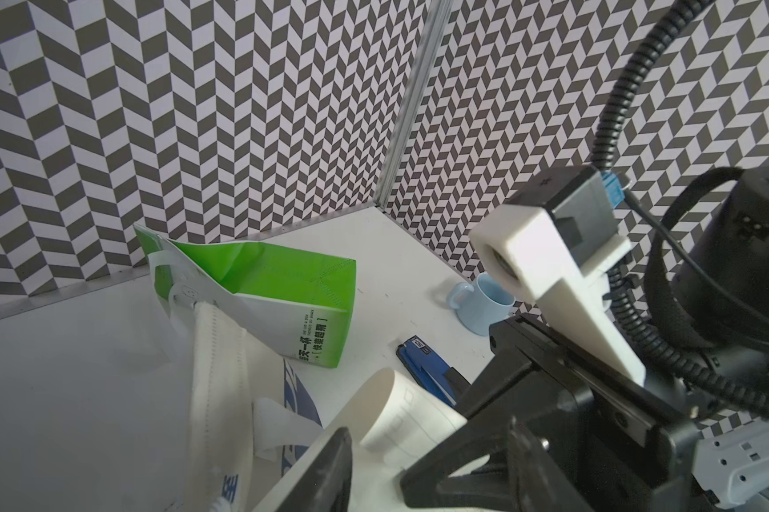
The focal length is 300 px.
The gripper's remaining advance to be level with the green bag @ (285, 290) is 25.6cm.
Measured sideways from the fingers, the position of the green bag is 16.4cm left.
